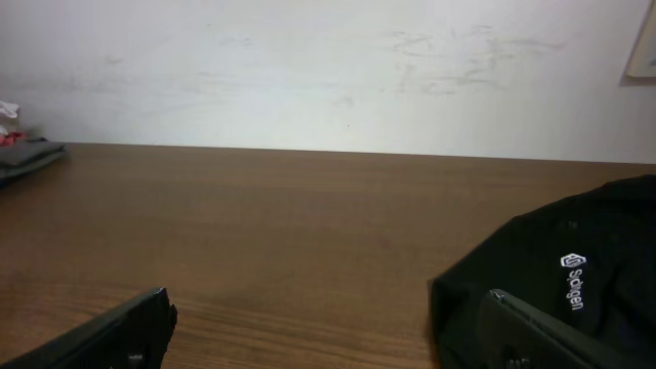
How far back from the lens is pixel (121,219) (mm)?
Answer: 459 millimetres.
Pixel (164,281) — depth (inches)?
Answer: 13.8 inches.
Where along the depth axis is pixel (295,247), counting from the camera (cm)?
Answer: 39.2 centimetres.
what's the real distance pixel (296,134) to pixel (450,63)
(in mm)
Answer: 294 millimetres.
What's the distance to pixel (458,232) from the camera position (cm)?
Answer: 40.4 centimetres.
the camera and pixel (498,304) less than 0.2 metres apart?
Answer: Yes.
